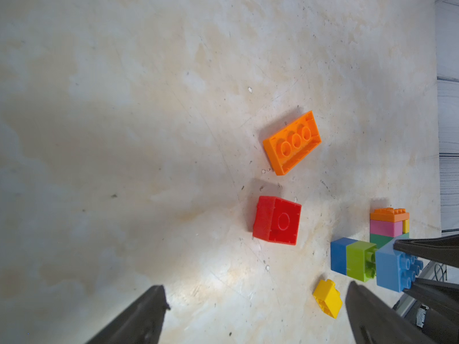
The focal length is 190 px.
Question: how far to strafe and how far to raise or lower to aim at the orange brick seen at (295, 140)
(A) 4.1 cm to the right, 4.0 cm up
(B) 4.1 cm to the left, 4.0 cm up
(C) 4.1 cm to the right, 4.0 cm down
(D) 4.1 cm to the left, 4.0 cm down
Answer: (A) 4.1 cm to the right, 4.0 cm up

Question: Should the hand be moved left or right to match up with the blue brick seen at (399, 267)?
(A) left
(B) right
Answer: (B) right

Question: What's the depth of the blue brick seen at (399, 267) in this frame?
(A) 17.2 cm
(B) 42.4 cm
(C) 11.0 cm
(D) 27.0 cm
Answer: (A) 17.2 cm

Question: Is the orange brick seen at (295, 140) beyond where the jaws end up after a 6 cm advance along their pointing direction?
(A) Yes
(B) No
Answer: (A) Yes

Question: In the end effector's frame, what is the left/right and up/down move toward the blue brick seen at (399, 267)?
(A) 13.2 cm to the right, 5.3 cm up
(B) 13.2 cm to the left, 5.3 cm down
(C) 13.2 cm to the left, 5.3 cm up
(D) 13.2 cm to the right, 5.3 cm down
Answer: (D) 13.2 cm to the right, 5.3 cm down

